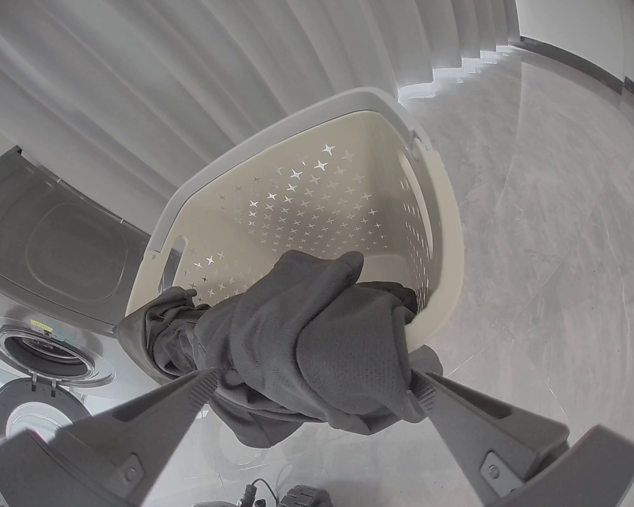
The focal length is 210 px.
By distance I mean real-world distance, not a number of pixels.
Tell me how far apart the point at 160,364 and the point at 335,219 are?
1.105 feet

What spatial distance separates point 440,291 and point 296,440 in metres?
0.491

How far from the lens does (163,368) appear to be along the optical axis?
15.7cm

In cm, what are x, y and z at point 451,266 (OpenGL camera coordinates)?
(5.2, -0.5, -7.3)

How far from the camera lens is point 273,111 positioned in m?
0.573

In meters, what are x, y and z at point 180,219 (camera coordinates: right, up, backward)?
(-0.241, 0.064, -0.324)

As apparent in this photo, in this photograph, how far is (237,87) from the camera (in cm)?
49.5

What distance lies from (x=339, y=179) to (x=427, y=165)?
0.204 metres

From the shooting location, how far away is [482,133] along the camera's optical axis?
0.494 meters

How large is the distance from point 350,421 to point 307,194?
0.302 metres

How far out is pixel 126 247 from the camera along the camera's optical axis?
475mm

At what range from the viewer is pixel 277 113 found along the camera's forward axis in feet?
1.898

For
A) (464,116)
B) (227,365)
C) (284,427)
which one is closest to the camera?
(227,365)

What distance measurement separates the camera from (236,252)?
0.420m

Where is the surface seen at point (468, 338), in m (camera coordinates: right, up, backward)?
(0.278, -0.151, -0.311)

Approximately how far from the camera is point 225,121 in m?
0.516

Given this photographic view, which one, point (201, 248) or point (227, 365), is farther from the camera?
point (201, 248)

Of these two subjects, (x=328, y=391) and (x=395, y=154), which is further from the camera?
(x=395, y=154)

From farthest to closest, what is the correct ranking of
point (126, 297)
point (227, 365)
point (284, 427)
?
1. point (126, 297)
2. point (284, 427)
3. point (227, 365)

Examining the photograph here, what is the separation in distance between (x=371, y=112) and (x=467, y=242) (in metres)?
0.354

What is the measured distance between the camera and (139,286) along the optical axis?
0.806 feet
